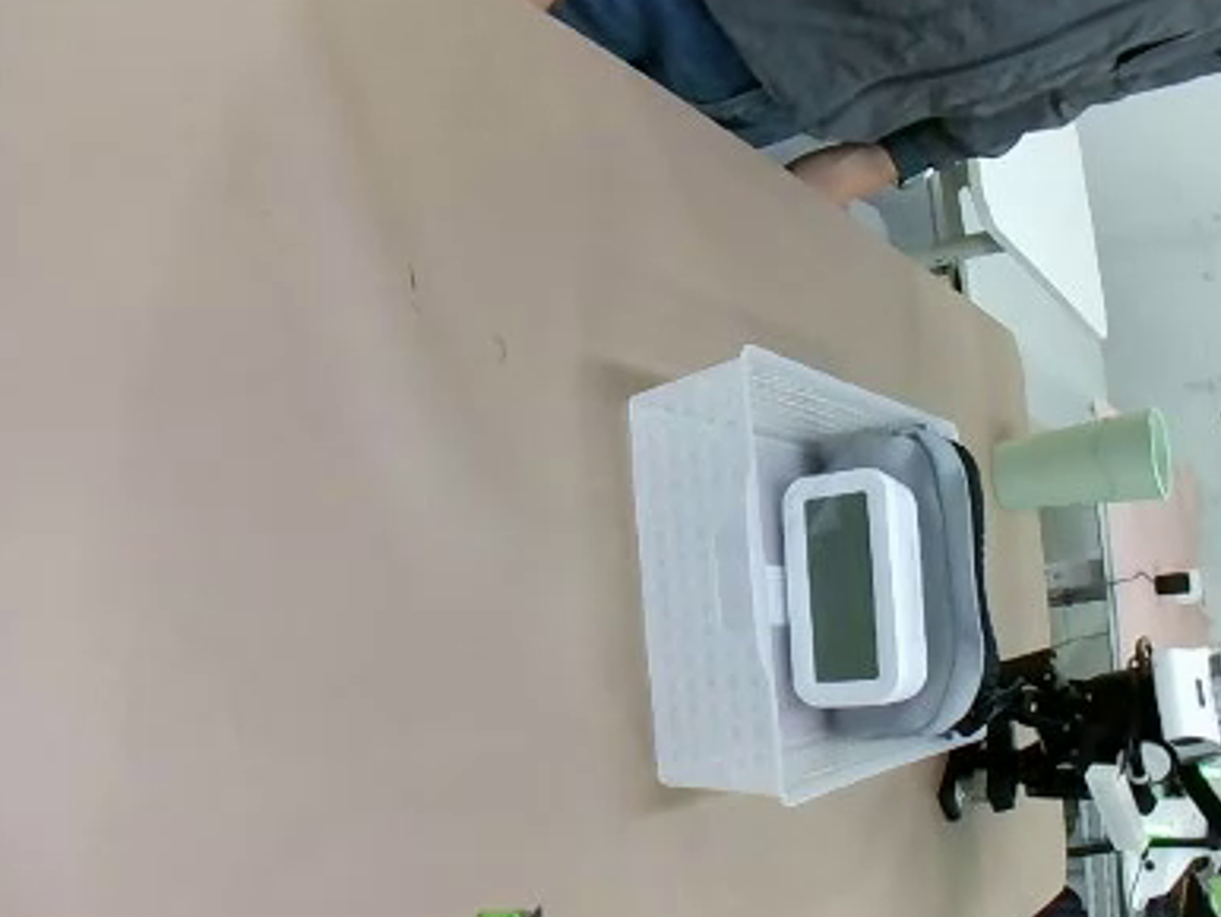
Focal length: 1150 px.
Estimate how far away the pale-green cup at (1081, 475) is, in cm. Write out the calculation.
Physical size ≈ 7.6 cm
Endpoints: (1076, 424), (1085, 506)
Apparent size = √((1085 − 1076)² + (506 − 424)²) = 82 px
Distance from the camera = focal length × physical size / apparent size = 1150 × 7.6 / 82 = 106.6 cm
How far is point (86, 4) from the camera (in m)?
0.300
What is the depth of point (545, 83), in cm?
52.3
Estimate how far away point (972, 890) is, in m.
0.914
